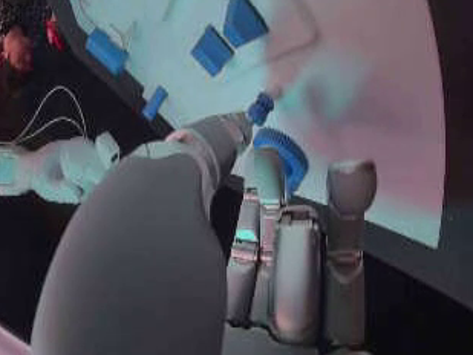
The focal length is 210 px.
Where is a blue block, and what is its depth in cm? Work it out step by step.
Location: (212, 51)
Edges: (201, 40), (224, 63)
Size in the image = sqrt((224 - 201)**2 + (63 - 40)**2) = 33 px
Real size ~ 1.9 cm
Depth = focal length * real size / size in the image = 210 * 1.9 / 33 = 12.1 cm
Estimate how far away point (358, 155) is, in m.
0.127
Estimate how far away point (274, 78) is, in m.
0.132
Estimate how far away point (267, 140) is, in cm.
17.9
